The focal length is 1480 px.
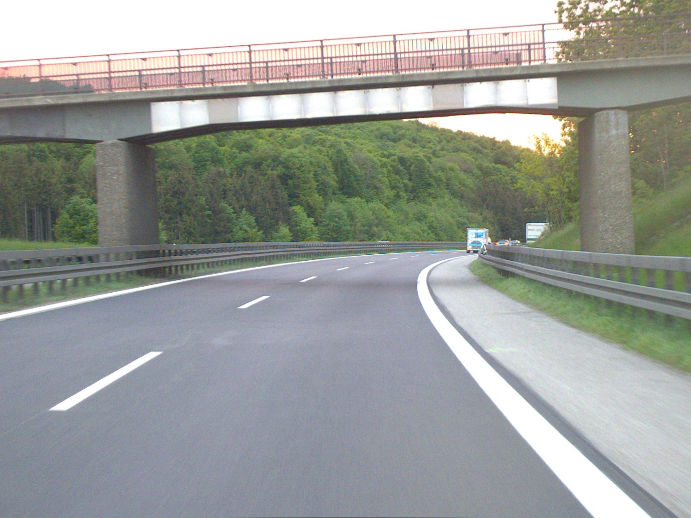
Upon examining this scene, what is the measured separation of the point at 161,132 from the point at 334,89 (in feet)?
18.6

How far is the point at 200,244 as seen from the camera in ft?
181

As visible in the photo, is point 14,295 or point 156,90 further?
point 156,90

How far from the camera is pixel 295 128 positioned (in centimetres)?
5052

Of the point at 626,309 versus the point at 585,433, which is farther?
the point at 626,309

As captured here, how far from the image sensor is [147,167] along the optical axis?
1884 inches

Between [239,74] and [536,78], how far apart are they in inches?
360

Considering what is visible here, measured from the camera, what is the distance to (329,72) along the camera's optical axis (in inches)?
1790

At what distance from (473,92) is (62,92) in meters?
12.9

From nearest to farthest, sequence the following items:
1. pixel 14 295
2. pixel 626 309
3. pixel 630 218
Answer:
pixel 626 309 < pixel 14 295 < pixel 630 218

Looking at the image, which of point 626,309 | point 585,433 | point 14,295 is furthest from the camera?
point 14,295

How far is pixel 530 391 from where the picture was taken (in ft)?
47.9

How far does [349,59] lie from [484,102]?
4.33m

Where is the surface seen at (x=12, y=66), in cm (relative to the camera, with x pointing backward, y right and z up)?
(-4678, -1053, 604)

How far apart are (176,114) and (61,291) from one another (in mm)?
12013

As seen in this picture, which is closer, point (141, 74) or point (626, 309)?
point (626, 309)

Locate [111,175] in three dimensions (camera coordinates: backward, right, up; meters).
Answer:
(-46.36, -7.33, 2.61)

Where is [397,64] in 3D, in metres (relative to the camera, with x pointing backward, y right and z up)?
(-45.14, 1.60, 5.90)

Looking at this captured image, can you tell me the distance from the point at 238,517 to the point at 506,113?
42241 millimetres

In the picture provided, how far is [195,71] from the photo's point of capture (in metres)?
46.0

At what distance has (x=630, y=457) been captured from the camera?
10316mm

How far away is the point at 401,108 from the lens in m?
45.4

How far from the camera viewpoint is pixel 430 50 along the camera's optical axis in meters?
44.9
